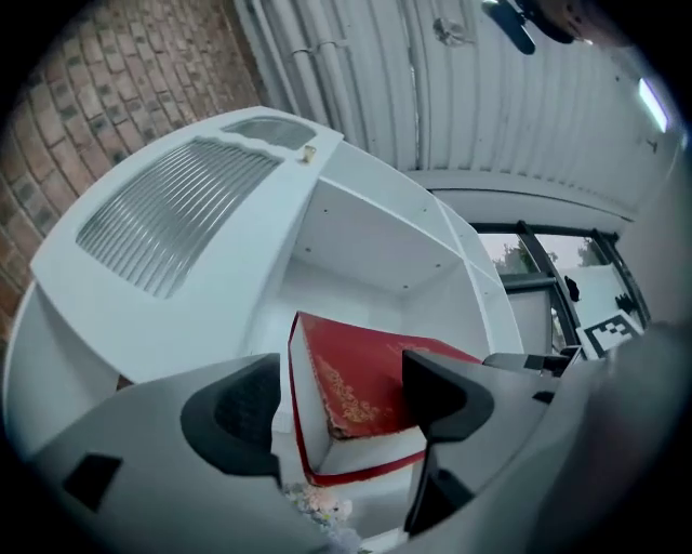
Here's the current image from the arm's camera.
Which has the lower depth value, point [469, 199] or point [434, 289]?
point [434, 289]
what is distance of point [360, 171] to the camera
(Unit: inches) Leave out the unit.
20.5
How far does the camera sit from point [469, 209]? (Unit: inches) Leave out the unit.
55.6
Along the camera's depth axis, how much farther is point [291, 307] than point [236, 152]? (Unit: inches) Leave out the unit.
7.4
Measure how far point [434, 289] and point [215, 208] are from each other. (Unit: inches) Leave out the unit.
20.0
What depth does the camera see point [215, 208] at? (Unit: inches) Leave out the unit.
5.5
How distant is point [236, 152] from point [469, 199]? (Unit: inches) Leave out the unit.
74.9
